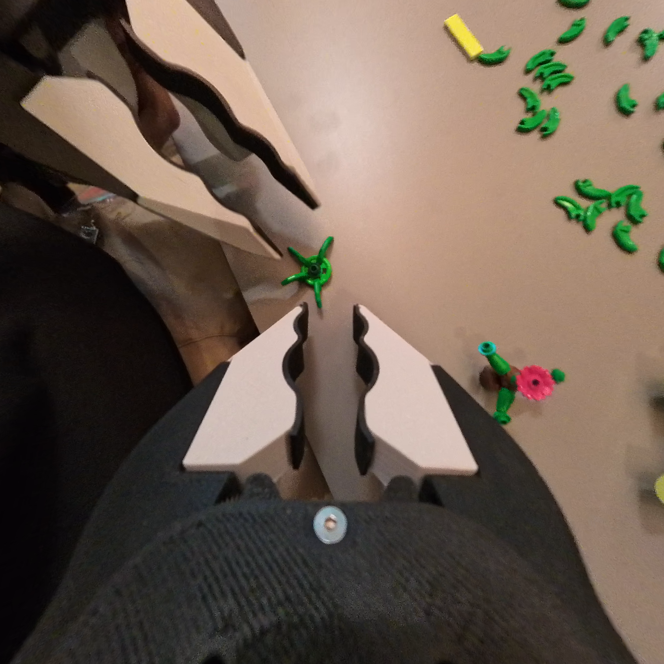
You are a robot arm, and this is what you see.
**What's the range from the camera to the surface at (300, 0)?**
Measured from the camera, the surface at (300, 0) is 19.5 centimetres away.

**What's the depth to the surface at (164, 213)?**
The distance from the camera to the surface at (164, 213) is 11.9 centimetres.

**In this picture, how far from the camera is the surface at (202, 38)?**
The camera sees the surface at (202, 38) at a depth of 11.0 centimetres.

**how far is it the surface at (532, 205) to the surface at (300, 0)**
The segment joining the surface at (532, 205) and the surface at (300, 0) has a length of 21.3 centimetres.

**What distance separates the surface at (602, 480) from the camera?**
The surface at (602, 480) is at a depth of 14.6 centimetres.

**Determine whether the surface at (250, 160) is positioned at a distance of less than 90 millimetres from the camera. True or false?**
False

